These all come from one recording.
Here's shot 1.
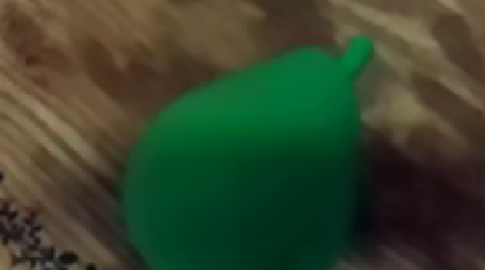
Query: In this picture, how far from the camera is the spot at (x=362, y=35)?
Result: The depth is 22.2 centimetres.
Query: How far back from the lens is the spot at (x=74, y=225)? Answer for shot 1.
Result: I'd estimate 24.5 centimetres.
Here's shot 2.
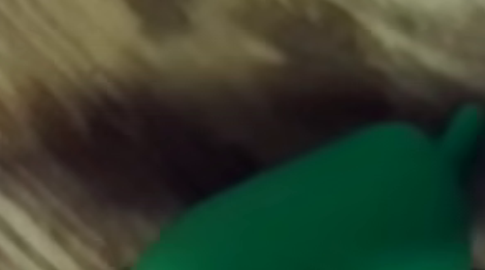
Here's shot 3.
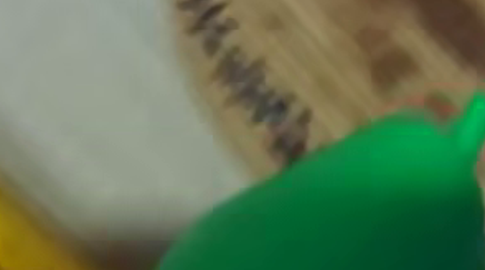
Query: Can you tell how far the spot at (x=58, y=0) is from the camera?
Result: Close to 32.2 centimetres.
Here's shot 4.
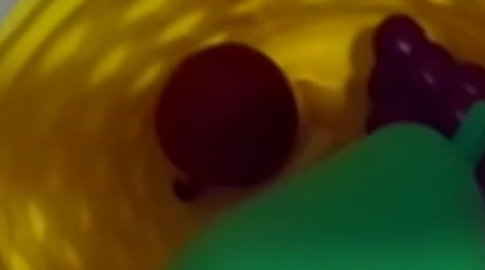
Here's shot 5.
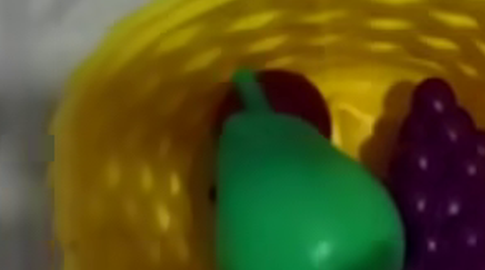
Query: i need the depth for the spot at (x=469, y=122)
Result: Estimated at 25.4 centimetres.
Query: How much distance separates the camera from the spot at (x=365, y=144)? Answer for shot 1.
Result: Somewhere near 22.4 centimetres.
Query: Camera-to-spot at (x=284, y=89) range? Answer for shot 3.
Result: Estimated at 28.8 centimetres.
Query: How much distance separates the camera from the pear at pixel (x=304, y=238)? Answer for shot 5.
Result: It's roughly 21.6 centimetres from the lens.
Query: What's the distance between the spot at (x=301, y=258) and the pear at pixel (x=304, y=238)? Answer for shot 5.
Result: Close to 0.7 centimetres.
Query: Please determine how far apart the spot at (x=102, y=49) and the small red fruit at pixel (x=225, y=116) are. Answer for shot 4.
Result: Somewhere around 4.8 centimetres.
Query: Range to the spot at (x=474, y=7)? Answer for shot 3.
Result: The depth is 27.1 centimetres.
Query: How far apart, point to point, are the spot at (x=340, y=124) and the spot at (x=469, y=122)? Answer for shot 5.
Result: ~5.6 centimetres
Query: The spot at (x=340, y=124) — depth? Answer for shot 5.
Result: Around 27.8 centimetres.
